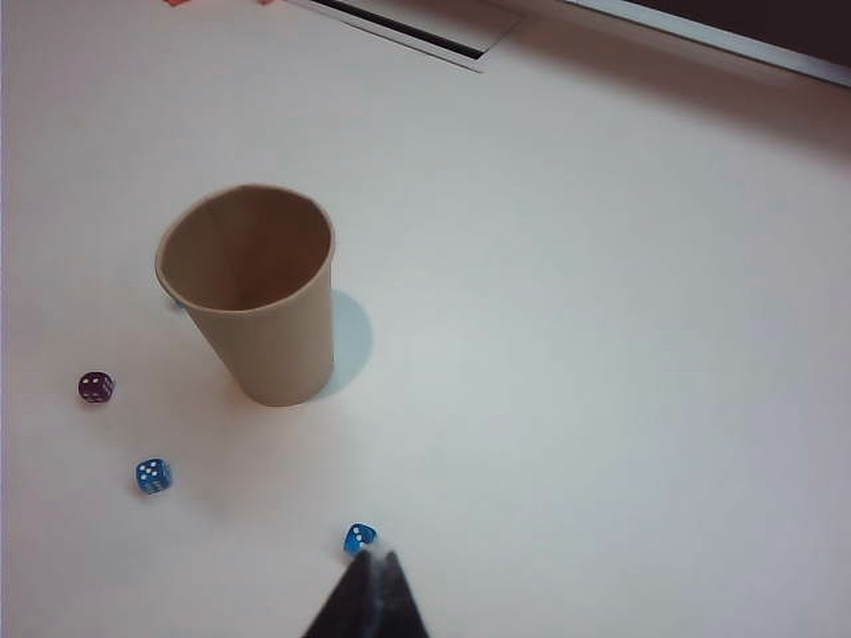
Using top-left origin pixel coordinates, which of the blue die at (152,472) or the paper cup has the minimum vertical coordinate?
the paper cup

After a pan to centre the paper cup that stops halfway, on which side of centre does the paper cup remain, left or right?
left

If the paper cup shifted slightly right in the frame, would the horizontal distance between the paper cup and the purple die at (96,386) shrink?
no

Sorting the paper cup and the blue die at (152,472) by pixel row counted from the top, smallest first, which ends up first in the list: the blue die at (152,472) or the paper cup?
the paper cup

